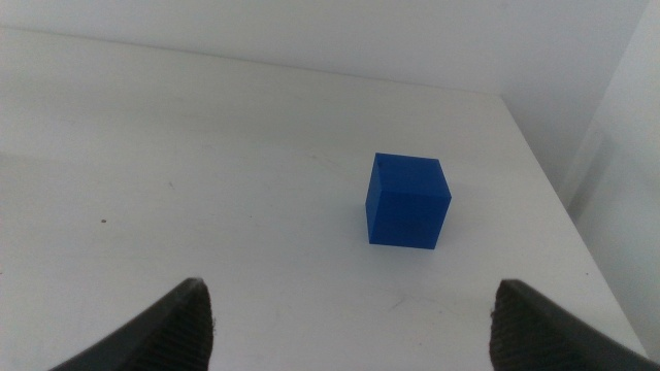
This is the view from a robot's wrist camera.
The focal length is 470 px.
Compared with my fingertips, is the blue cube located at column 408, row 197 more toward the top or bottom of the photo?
The blue cube located at column 408, row 197 is nearer the top of the photo than the fingertips.
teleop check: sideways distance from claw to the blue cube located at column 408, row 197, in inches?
About 1.9 in right.
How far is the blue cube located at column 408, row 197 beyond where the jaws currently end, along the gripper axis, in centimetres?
20.6 cm ahead.
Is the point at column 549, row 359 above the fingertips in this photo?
No.
